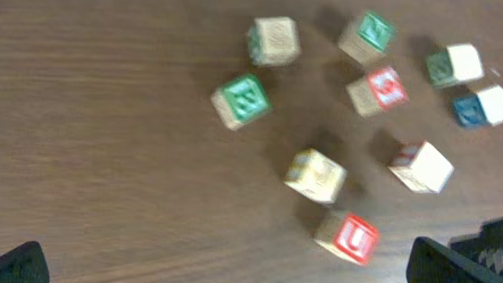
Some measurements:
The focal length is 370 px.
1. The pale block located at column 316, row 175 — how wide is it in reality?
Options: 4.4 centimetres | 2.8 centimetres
4.4 centimetres
